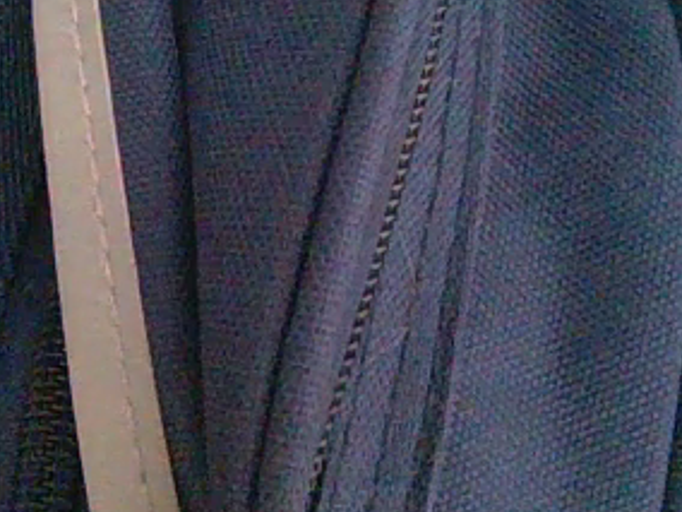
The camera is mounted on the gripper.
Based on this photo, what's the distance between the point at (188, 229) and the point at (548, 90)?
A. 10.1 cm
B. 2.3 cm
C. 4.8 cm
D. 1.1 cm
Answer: C
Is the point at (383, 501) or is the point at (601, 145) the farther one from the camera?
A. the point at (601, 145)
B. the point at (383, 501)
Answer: A
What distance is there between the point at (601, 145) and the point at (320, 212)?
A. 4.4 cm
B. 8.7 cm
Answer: A
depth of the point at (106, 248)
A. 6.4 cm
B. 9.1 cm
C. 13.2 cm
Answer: B
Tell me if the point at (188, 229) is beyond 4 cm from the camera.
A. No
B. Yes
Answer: B
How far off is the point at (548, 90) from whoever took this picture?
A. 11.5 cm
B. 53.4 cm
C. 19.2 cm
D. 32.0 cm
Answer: A
